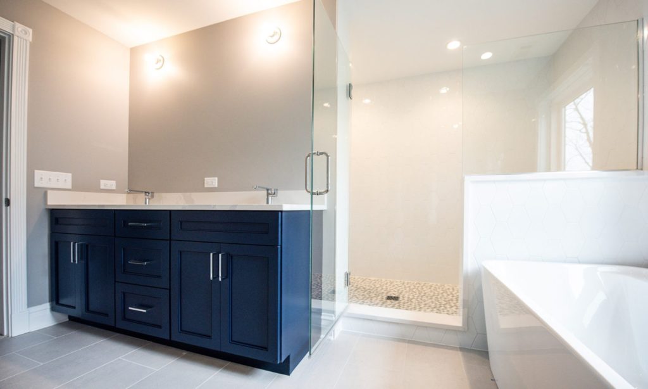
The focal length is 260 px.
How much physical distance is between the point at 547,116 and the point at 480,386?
174 centimetres

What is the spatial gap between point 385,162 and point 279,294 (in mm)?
2356

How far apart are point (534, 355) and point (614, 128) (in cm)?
167

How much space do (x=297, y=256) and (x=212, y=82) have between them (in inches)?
70.9

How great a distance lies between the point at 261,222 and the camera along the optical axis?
1357mm

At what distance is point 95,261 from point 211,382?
121 centimetres

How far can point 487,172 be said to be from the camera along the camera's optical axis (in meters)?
1.84

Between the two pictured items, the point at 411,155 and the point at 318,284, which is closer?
the point at 318,284

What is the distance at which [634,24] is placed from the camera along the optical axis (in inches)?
63.0

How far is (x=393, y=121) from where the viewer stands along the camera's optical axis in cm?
322

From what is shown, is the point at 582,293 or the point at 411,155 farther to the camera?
the point at 411,155

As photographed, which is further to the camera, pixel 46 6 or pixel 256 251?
pixel 46 6

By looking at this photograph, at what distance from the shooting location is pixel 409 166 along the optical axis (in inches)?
124

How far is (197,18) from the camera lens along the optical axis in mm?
2262

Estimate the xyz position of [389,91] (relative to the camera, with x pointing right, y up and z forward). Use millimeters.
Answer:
(816, 1280, 3250)

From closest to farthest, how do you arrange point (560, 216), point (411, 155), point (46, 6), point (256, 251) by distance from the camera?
point (256, 251) < point (560, 216) < point (46, 6) < point (411, 155)

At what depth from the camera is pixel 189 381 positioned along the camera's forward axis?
1.36m

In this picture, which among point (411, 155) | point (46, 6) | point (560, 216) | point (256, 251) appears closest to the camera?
point (256, 251)

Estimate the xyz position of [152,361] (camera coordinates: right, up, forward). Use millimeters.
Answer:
(-1005, -976, 1527)

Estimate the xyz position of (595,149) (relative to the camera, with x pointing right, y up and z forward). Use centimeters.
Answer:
(172, 28, 165)

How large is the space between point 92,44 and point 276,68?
1.76 m

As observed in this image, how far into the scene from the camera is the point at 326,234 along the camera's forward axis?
171 cm

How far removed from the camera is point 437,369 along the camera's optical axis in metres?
1.49
